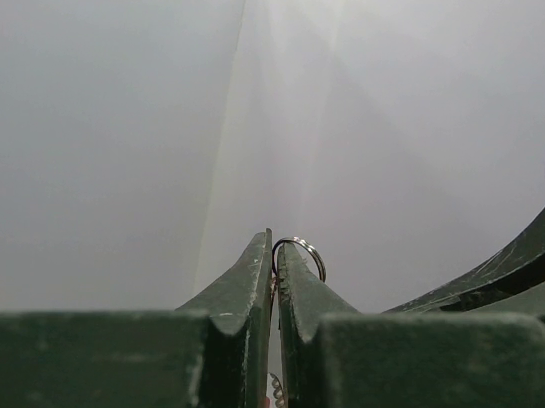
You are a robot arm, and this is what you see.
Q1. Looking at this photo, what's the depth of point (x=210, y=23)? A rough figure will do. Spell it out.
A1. eighty-one centimetres

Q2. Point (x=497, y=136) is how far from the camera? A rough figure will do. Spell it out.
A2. fifty-eight centimetres

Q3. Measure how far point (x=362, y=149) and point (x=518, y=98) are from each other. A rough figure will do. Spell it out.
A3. twenty-five centimetres

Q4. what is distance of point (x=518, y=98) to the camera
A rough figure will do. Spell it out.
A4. fifty-six centimetres

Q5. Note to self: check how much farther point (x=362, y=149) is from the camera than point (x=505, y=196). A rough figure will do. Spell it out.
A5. twelve centimetres

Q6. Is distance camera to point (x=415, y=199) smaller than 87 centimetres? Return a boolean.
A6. true

